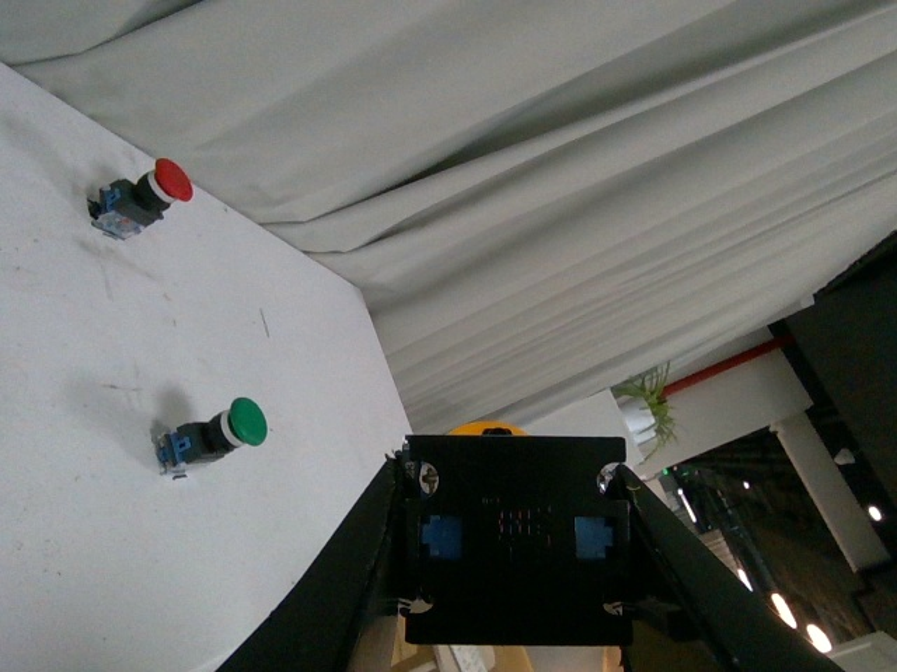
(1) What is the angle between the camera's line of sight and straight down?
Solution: 79°
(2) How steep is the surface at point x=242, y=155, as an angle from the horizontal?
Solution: 85°
